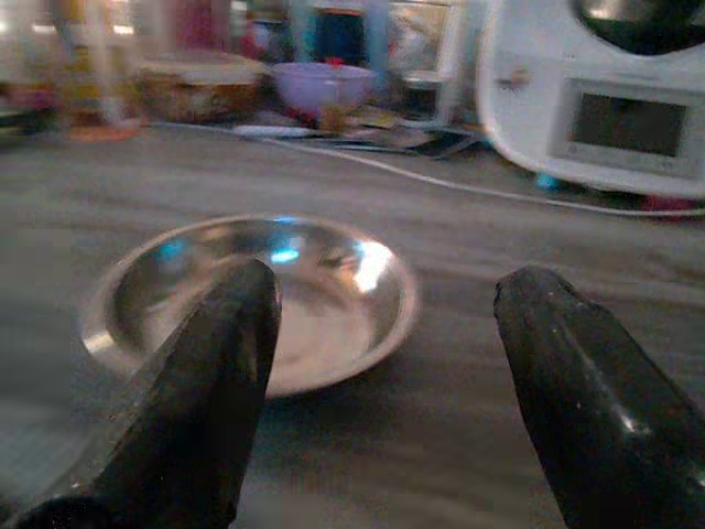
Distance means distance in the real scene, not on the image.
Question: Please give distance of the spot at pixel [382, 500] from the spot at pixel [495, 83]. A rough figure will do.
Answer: 39cm

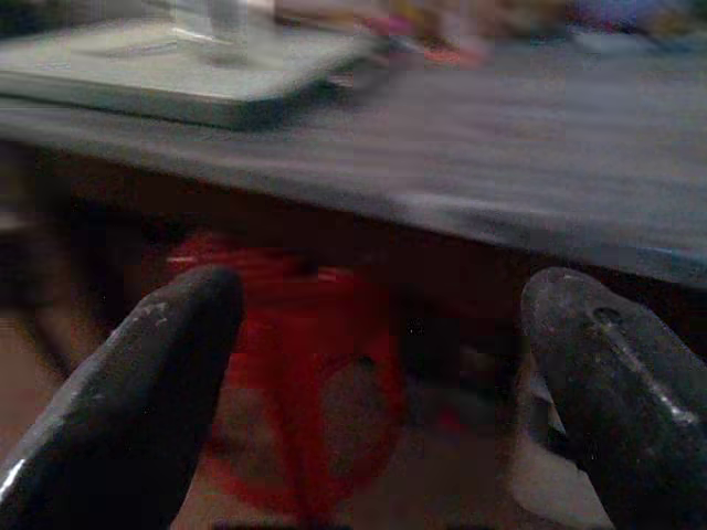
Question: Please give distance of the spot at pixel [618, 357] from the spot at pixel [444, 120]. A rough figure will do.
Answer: 23cm

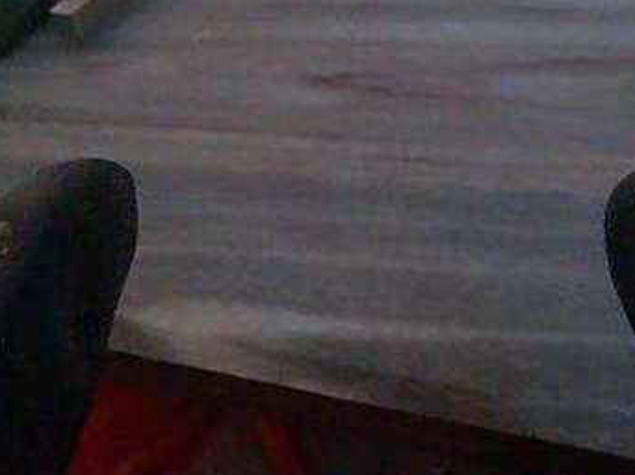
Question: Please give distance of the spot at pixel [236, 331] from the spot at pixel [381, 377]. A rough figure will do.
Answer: 3cm

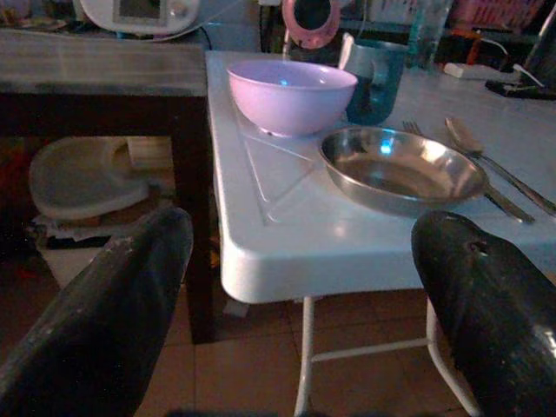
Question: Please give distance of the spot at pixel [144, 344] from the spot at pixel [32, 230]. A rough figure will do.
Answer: 127cm

